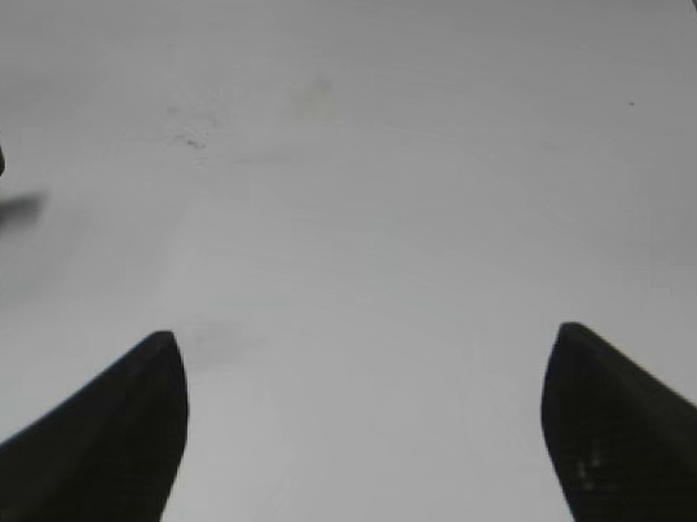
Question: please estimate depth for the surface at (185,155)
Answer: I'd estimate 0.441 m.

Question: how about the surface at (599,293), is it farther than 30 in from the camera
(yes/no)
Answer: no

